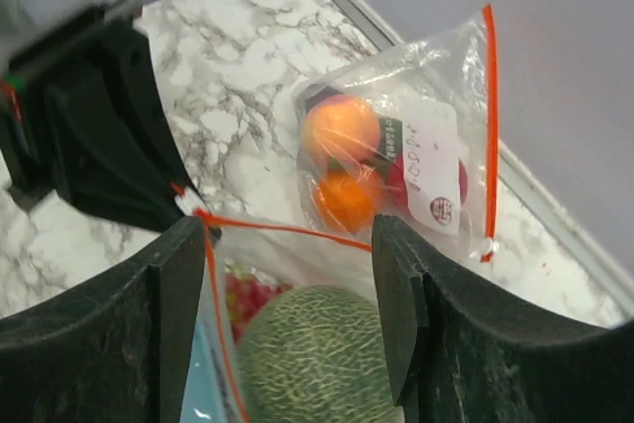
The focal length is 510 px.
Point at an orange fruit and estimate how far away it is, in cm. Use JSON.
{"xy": [348, 201], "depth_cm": 50.9}
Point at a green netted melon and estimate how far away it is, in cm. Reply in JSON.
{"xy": [311, 353], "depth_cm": 33.1}
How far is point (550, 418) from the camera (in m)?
0.050
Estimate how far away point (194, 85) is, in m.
0.689
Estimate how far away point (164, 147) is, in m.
0.253
